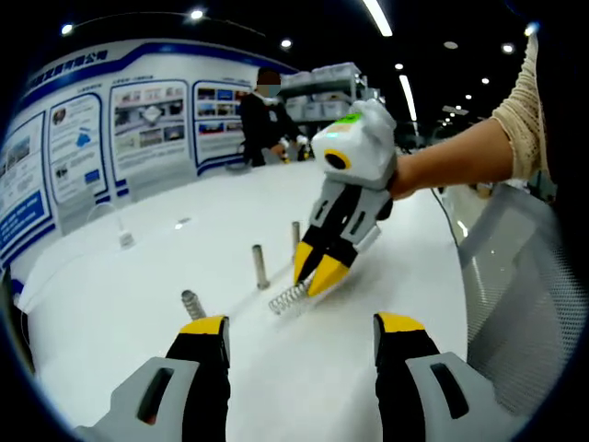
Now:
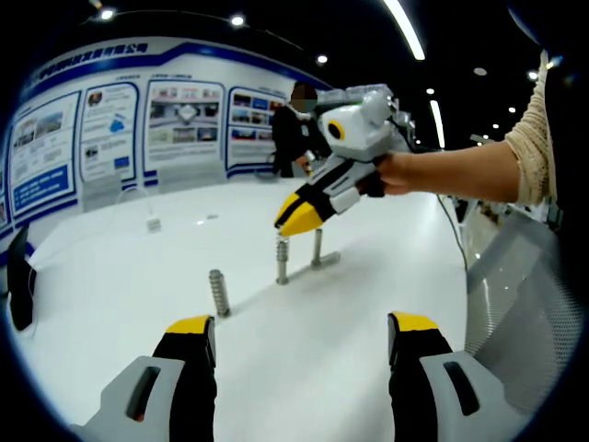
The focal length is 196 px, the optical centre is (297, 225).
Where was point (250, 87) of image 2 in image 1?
[214, 80]
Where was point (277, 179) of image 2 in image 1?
[249, 169]
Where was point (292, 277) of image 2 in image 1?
[273, 279]
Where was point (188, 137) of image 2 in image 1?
[155, 139]
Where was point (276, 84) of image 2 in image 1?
[240, 73]
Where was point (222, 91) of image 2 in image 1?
[185, 87]
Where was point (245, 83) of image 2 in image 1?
[208, 76]
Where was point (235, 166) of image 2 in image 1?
[205, 161]
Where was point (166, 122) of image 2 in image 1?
[131, 127]
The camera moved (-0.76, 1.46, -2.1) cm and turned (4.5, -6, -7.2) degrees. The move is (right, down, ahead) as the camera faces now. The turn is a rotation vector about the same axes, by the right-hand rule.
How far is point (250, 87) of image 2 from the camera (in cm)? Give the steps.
Match in image 1: (214, 80)
Lens distortion: too large to triangulate
Estimated depth ≈ 204.1 cm
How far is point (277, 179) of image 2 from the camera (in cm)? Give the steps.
Match in image 1: (249, 169)
Lens distortion: small
Corrected for the turn = (249, 169) rotated by (-4.5, 6, 7.2) degrees = (277, 182)
Shift in y = 182 − 179 = 3 px, too small to triangulate
Estimated depth ≈ 117.0 cm
